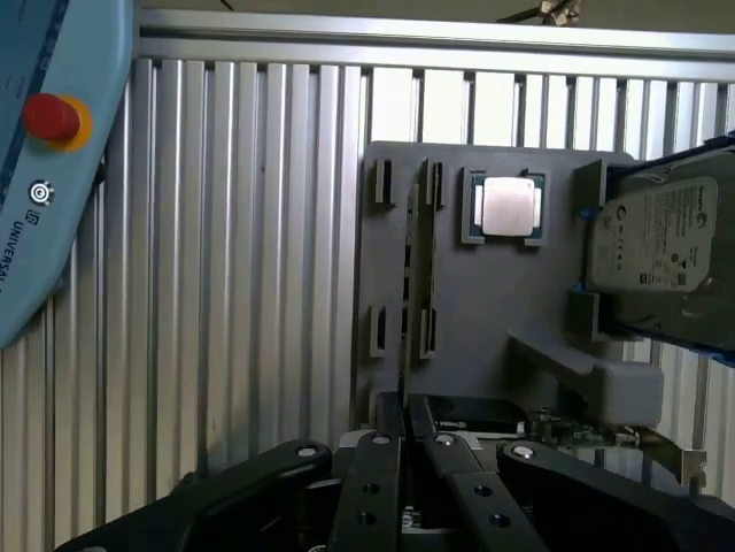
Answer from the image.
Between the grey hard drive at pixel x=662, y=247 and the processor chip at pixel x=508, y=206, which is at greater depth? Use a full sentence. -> In terms of distance to the camera, between the grey hard drive at pixel x=662, y=247 and the processor chip at pixel x=508, y=206 the larger belongs to the processor chip.
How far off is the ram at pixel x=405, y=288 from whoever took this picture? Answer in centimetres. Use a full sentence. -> The z-distance from the camera to the ram at pixel x=405, y=288 is 34.9cm.
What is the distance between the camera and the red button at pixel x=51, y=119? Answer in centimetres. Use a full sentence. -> The estimated depth of the red button at pixel x=51, y=119 from the camera is 28.3cm.
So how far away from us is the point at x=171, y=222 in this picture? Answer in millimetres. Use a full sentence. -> The z-distance from the camera to the point at x=171, y=222 is 349mm.
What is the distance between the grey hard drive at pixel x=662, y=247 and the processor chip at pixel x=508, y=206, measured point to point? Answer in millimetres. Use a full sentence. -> As the crow flies, the grey hard drive at pixel x=662, y=247 to the processor chip at pixel x=508, y=206 is 104mm.
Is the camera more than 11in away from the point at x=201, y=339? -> Yep
